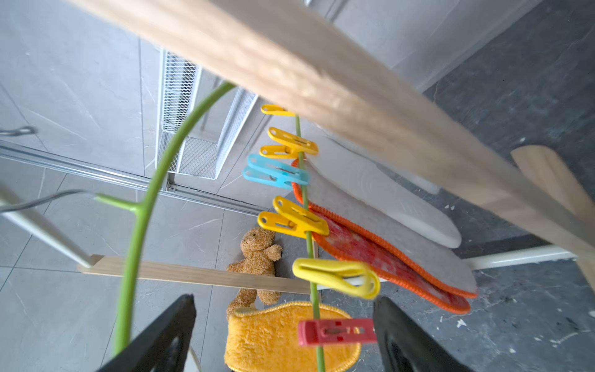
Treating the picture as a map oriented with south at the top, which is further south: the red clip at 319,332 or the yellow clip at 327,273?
The yellow clip
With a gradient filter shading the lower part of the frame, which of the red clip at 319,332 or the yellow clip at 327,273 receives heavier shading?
The red clip
